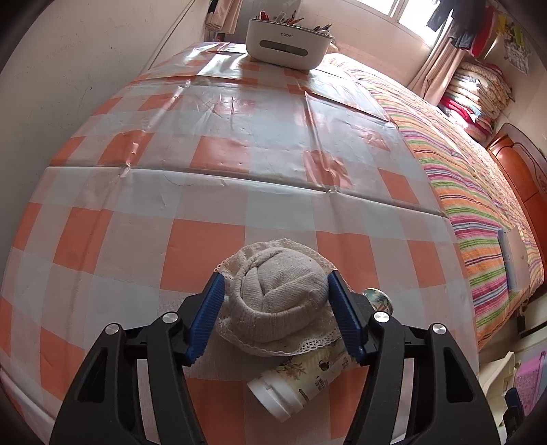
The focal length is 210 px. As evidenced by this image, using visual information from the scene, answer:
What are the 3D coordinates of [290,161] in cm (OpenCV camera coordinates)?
(1.7, -6.7, 21.3)

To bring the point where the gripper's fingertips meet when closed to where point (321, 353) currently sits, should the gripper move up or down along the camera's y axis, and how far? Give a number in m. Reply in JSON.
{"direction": "down", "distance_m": 0.033}

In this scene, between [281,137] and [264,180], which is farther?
[281,137]

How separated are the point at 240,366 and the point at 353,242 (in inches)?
5.26

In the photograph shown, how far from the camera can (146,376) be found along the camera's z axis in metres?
0.086

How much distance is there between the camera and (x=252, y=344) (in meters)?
0.092

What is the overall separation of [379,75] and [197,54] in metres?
0.917

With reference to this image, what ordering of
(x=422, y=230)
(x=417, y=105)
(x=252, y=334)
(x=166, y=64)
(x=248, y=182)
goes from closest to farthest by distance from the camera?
(x=252, y=334), (x=248, y=182), (x=422, y=230), (x=166, y=64), (x=417, y=105)

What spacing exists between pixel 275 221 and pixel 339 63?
1.087 meters

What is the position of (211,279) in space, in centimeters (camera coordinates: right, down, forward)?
(-3.2, 2.8, 10.2)

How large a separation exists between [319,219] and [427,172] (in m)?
0.336

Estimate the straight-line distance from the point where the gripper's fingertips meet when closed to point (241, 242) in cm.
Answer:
3.9

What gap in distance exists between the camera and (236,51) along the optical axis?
0.439 metres

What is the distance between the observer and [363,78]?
0.638 m

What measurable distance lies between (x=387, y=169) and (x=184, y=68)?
426 mm

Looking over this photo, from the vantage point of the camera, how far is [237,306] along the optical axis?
0.313ft

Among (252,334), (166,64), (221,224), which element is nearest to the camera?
(252,334)

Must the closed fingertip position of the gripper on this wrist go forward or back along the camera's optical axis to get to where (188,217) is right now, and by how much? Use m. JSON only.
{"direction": "forward", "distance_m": 0.022}

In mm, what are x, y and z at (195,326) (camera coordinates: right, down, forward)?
(-30, 38, 70)

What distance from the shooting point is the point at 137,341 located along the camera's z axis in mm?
60

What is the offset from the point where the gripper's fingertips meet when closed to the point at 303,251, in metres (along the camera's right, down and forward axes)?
(0.018, -0.019, 0.001)

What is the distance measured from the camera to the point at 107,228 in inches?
5.07

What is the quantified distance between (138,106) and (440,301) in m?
0.453

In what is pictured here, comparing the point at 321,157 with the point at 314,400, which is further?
the point at 321,157

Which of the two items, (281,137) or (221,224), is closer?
(221,224)

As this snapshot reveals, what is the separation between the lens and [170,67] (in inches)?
12.30

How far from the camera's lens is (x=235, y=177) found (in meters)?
0.184
